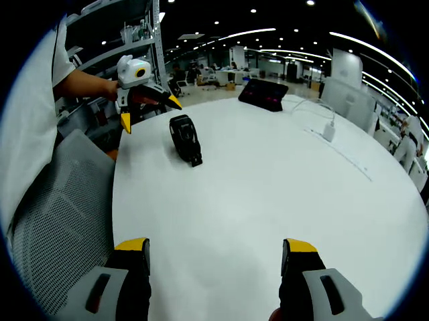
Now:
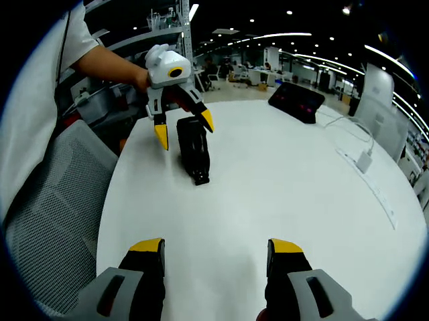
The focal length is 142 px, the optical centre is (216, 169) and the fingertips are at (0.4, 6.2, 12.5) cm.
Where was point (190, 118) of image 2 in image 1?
[178, 117]
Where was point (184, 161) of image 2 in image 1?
[178, 151]
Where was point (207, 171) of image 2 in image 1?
[200, 154]
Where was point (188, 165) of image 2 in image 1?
[183, 153]
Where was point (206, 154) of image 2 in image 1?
[197, 143]
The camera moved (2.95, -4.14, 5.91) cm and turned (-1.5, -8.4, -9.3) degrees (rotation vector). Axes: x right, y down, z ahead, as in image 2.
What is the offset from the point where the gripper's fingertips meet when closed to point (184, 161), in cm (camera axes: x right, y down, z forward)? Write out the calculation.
Same point in image 1: (178, 151)
Lens distortion: small
Without the rotation = (178, 151) rotated by (1.5, 8.4, 9.3) degrees = (203, 144)
Shift in x = 203 - 184 = 19 px
Pixels from centre = 203 - 216 = -13 px
Depth = (focal length * move right - pixels from centre * move ahead) / shift = (142 * 2.95 - (-13) * 5.91) / 19 = (418.9 - (-76.83)) / 19 = 495.73 / 19 = 26.1 cm
Right of the camera = (x - centre x) * depth / focal length = (184 - 216) * 26.1 / 142 = -5.9 cm
Down from the camera = (y - centre y) * depth / focal length = (161 - 169) * 26.1 / 142 = -1.5 cm
Offset = (right, down, depth) - fingertips = (-5.9, -1.5, 26.1) - (0.4, 6.2, 12.5) = (-6.3, -7.7, 13.6) cm
Would closing now pinch that exact spot? no
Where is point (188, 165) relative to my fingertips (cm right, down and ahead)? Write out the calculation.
Same point in image 1: (183, 153)
Lens distortion: small
Without the rotation = (183, 153) rotated by (1.5, 8.4, 9.3) degrees = (207, 146)
Shift in x = 207 - 188 = 19 px
Pixels from centre = 207 - 216 = -9 px
Depth = (focal length * move right - pixels from centre * move ahead) / shift = (142 * 2.95 - (-9) * 5.91) / 19 = (418.9 - (-53.19)) / 19 = 472.09 / 19 = 24.8 cm
Right of the camera = (x - centre x) * depth / focal length = (188 - 216) * 24.8 / 142 = -4.9 cm
Down from the camera = (y - centre y) * depth / focal length = (165 - 169) * 24.8 / 142 = -0.7 cm
Offset = (right, down, depth) - fingertips = (-4.9, -0.7, 24.8) - (0.4, 6.2, 12.5) = (-5.3, -6.9, 12.3) cm
Would closing now pinch that exact spot? no
